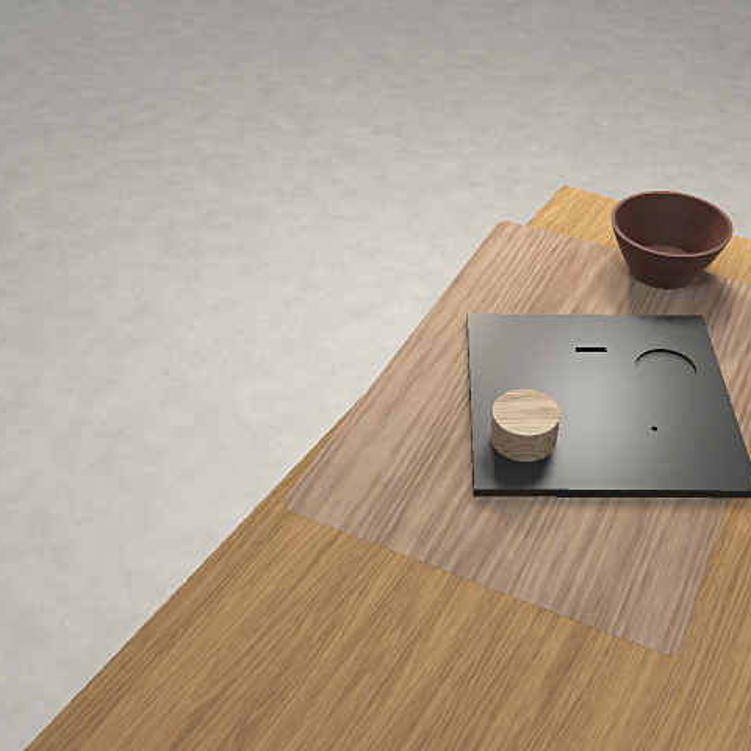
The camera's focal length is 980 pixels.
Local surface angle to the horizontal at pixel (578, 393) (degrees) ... 0 degrees
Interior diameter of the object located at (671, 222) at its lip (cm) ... 10.8 cm
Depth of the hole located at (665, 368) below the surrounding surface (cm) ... 0.3 cm
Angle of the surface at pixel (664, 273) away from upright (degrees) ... 25 degrees
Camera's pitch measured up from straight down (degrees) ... 49 degrees
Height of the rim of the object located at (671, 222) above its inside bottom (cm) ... 4.8 cm
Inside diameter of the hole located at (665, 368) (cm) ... 5.3 cm
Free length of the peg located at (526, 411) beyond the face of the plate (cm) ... 2.9 cm
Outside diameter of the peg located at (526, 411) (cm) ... 5.3 cm
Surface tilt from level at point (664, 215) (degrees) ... 66 degrees
